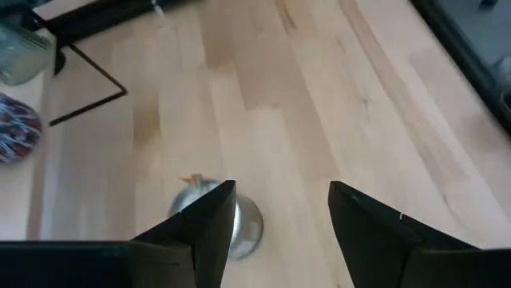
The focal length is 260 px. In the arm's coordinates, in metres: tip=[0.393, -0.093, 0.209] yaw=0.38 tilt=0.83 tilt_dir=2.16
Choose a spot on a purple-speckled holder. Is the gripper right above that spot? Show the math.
Purple-speckled holder: at (20, 121)
Going straight down, the gripper lands at: (309, 245)
Offset right in the picture ≈ -0.239 m
Offset up in the picture ≈ 0.091 m
Picture right, in the arm's axes = (cos(yaw), sin(yaw)) = (cos(0.38), sin(0.38)) = (0.929, 0.371)
Picture up, in the arm's axes = (-sin(yaw), cos(yaw)) = (-0.371, 0.929)
Move = offset right * picture right + offset up * picture up = -0.239 * (0.929, 0.371) + 0.091 * (-0.371, 0.929) = (-0.256, -0.004) m
Goal = tip + move = (0.393, -0.093) + (-0.256, -0.004) = (0.137, -0.097) m
Distance to move = sqrt((-0.256)^2 + (-0.004)^2) = 0.256 m
Lined up (within 0.02 m)? 0.256 >= 0.02, so no
